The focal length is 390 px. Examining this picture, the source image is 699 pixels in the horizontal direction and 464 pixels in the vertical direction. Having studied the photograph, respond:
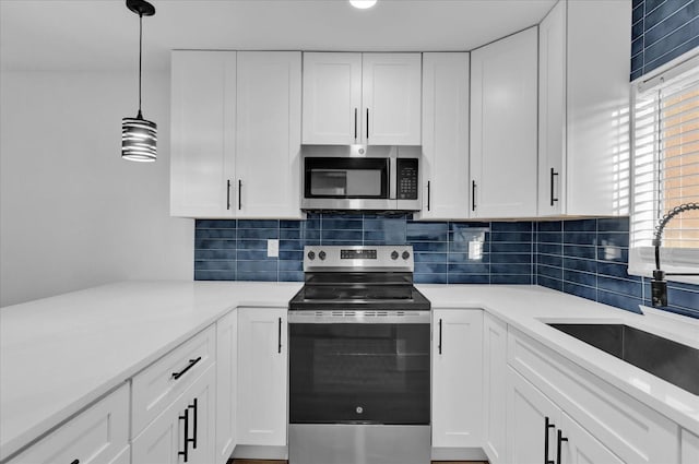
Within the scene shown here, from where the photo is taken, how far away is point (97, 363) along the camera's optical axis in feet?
3.39

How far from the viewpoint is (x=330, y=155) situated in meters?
2.28

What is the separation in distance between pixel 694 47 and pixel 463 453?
7.00ft

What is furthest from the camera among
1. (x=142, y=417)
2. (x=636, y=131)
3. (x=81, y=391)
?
(x=636, y=131)

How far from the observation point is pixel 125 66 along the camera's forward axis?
2553 millimetres

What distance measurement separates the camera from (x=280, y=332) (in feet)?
6.66

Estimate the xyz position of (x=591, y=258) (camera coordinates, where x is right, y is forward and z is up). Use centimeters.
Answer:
(128, 204, -14)

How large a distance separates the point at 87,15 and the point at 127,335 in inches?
66.6

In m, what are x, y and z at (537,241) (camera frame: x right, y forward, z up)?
(1.26, 2.60, -0.07)

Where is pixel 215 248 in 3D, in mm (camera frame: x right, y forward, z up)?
(-922, 2668, -113)

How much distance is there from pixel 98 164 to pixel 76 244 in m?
0.57

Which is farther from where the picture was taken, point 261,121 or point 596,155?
point 261,121

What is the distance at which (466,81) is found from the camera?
7.63 ft

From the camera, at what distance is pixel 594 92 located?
1790 millimetres

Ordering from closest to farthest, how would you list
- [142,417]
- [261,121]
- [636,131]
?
[142,417]
[636,131]
[261,121]

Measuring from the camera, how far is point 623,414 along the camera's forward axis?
1.00 m

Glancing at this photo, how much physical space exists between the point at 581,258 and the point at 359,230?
4.31 ft

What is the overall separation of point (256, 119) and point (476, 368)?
74.1 inches

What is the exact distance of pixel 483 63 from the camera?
2.26 m

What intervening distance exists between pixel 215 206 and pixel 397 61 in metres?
1.40

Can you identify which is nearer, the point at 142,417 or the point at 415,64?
the point at 142,417

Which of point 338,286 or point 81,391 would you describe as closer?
point 81,391

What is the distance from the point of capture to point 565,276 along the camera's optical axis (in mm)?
2275
